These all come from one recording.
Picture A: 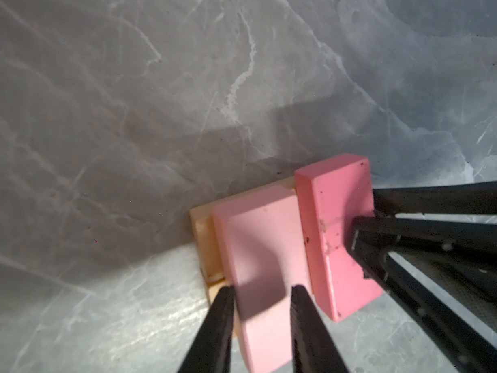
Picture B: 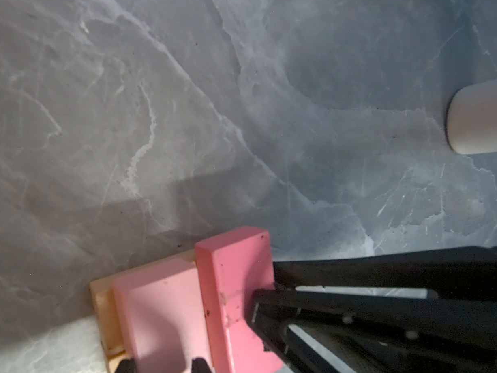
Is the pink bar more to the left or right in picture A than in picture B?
right
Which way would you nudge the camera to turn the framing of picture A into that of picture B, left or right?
right
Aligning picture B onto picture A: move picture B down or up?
up
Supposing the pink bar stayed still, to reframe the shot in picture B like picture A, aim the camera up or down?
down
